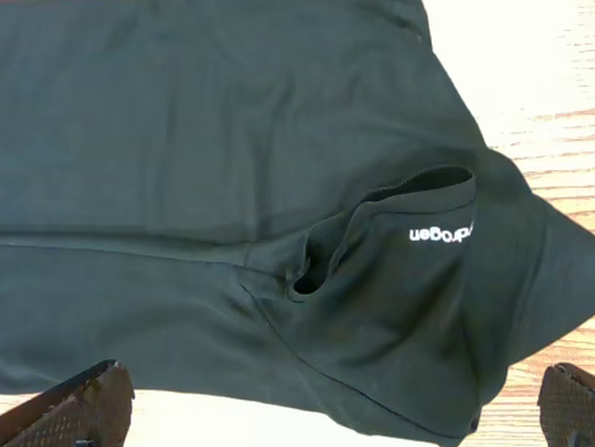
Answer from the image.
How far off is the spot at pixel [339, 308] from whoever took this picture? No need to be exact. 29 cm
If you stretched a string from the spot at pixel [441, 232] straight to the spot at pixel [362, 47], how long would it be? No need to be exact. 14 cm
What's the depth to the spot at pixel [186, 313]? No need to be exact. 35 cm
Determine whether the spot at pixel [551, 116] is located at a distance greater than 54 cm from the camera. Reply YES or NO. NO
